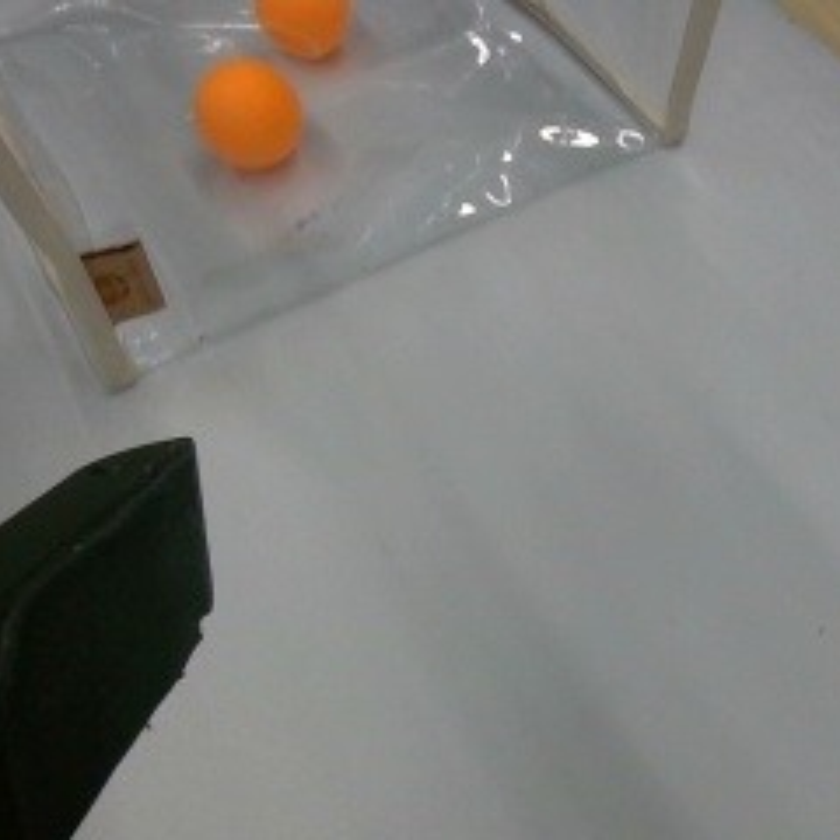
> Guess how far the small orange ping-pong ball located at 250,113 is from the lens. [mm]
About 286 millimeters.
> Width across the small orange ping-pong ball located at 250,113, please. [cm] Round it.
About 4 centimeters.
